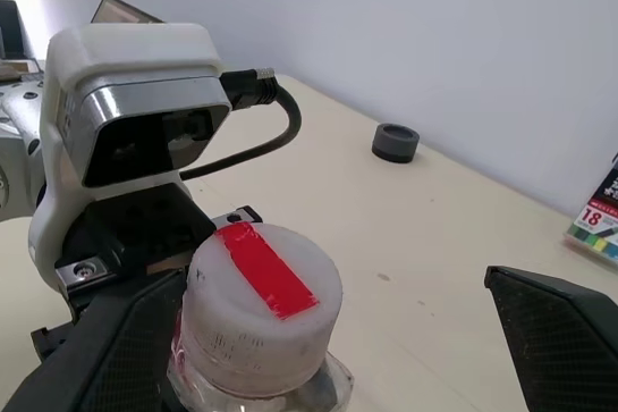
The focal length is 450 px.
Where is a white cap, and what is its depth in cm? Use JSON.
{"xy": [256, 351], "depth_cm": 10.3}
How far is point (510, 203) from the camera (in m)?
0.622
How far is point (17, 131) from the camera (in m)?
0.197
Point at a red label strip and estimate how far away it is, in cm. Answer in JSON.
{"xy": [284, 292], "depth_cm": 10.8}
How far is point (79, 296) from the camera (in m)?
0.143
